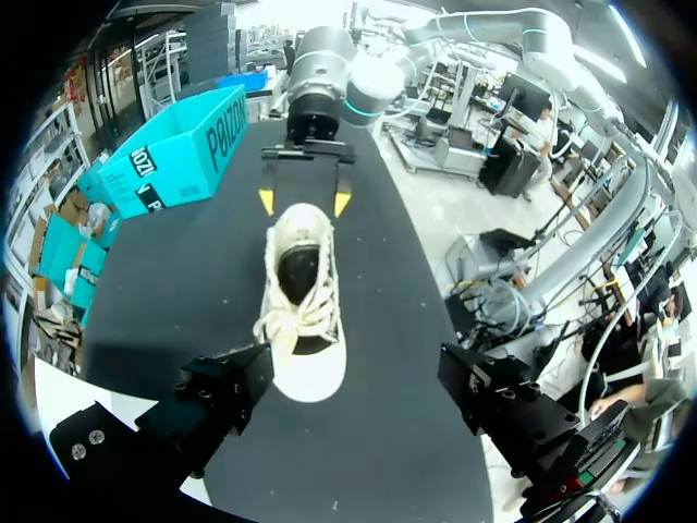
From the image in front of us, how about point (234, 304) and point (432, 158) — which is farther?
point (432, 158)

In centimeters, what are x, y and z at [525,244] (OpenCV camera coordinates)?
(89.4, -12.0, 96.2)

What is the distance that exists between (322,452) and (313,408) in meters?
0.059

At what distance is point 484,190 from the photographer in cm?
201.0

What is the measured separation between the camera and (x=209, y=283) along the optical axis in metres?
0.291

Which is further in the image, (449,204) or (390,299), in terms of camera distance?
(449,204)

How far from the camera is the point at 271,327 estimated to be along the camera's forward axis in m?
0.205

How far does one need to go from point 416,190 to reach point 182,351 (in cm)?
183.7

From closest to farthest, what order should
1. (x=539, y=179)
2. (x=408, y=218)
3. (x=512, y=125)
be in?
(x=408, y=218) < (x=512, y=125) < (x=539, y=179)

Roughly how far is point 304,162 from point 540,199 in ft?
10.812

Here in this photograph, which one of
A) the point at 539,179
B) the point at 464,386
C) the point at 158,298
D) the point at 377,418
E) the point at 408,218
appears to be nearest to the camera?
the point at 464,386

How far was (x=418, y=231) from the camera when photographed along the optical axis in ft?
4.844

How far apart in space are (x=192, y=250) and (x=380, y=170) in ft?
1.424

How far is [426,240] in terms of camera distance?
144.5 centimetres

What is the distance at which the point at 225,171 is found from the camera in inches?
17.18

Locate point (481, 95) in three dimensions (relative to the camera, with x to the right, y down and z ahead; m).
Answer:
(1.453, -1.967, 1.773)

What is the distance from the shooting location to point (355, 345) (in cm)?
28.1

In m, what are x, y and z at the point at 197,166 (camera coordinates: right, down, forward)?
(-0.285, -0.184, 0.317)

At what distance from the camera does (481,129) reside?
85.08 inches

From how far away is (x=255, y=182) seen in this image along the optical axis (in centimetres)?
42.4

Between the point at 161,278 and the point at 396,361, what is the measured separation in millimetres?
383

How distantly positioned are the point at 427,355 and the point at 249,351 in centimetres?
25.8

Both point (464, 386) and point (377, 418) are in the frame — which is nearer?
point (464, 386)
